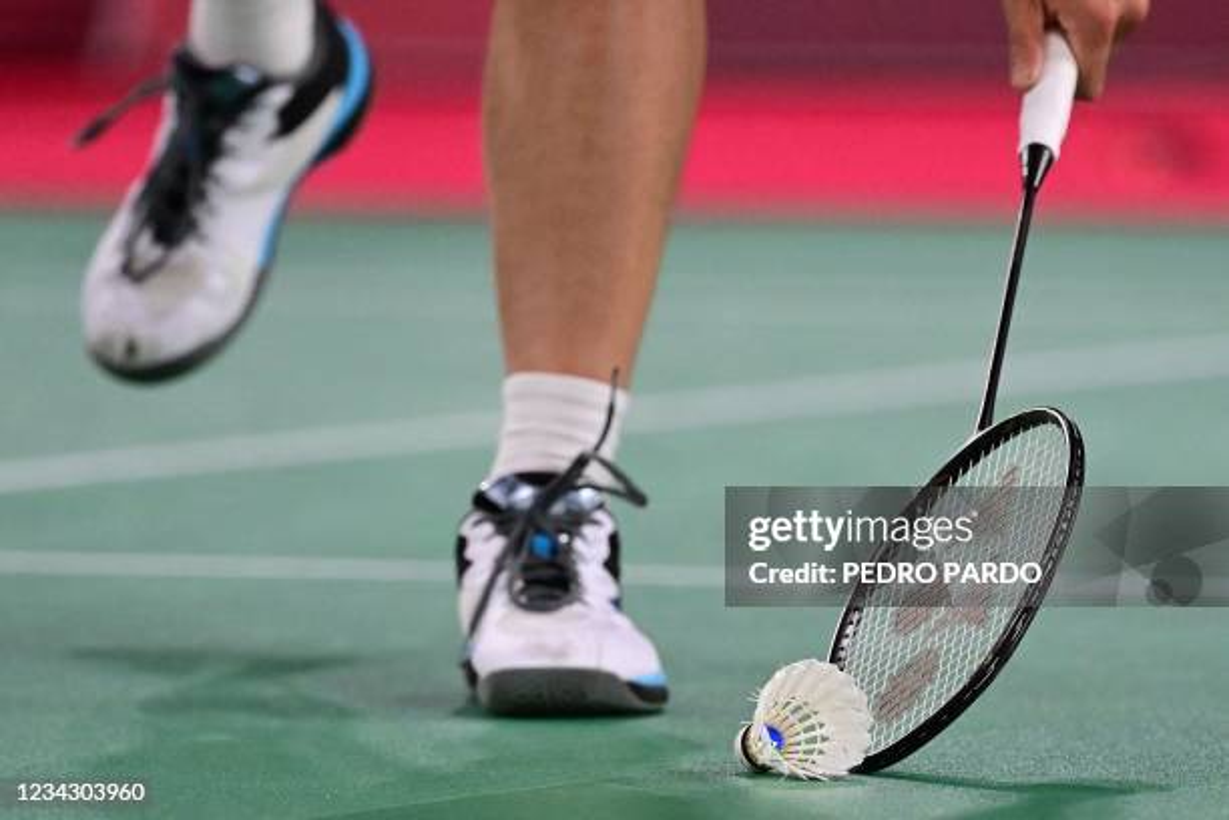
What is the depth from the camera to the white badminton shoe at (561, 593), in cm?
785.8
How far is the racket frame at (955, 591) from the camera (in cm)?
752.3
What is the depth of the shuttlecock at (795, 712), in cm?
755.4
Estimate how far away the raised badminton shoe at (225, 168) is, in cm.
796.6
